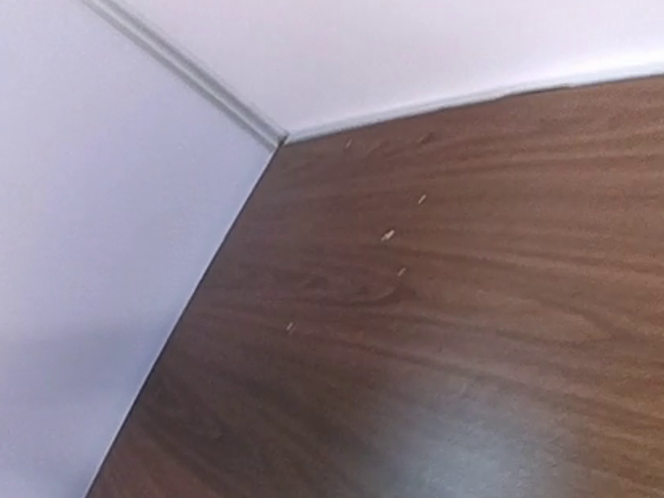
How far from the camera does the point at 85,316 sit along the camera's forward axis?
29.11 inches

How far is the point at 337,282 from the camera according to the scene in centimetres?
55.1

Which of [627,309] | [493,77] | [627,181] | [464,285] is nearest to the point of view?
[627,309]

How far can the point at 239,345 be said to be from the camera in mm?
617

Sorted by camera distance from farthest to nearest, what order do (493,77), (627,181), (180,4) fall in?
(180,4), (493,77), (627,181)

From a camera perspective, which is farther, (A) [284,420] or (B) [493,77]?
(B) [493,77]

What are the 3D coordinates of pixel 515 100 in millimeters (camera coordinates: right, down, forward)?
(186, -151, 516)

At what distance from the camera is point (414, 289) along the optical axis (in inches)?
18.49

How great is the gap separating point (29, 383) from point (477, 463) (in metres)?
0.65

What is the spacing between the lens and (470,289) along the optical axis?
42.3cm

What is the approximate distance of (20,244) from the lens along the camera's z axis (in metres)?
0.68

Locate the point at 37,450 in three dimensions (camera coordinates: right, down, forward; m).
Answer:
(-0.440, 0.299, 0.693)

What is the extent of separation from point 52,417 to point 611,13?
85.7 cm

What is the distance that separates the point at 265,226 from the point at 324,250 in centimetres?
16.8

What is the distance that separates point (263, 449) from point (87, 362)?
15.50 inches

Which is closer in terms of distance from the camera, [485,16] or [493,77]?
[485,16]

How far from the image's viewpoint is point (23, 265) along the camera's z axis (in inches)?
26.97

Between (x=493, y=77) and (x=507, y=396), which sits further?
(x=493, y=77)

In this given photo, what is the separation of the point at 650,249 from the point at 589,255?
4.6 centimetres

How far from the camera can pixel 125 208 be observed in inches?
30.66

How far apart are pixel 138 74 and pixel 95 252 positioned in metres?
0.29

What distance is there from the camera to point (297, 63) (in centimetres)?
70.8

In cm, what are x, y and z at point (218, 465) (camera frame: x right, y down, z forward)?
(-11.4, 21.9, 51.4)
